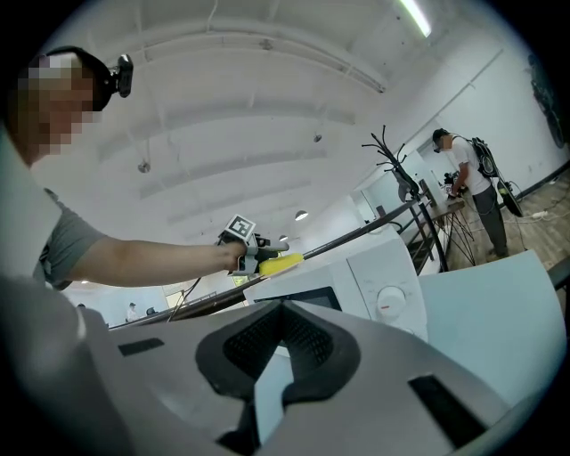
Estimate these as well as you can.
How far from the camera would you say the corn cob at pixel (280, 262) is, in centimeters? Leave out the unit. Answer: 40
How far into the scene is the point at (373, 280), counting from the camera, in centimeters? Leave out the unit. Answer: 16
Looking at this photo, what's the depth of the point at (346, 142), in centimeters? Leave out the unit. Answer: 345
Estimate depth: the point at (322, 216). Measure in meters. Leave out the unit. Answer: 5.91
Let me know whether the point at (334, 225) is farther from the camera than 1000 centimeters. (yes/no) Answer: no
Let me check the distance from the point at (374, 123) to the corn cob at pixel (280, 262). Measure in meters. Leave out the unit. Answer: 4.21
